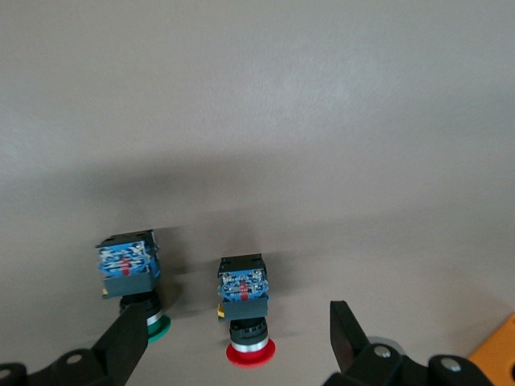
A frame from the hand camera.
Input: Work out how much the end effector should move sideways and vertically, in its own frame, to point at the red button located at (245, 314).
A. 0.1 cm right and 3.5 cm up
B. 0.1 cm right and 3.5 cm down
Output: B
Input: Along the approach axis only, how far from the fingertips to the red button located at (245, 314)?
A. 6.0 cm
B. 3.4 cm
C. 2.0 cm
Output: A
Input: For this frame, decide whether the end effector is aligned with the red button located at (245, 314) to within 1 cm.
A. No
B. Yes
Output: A
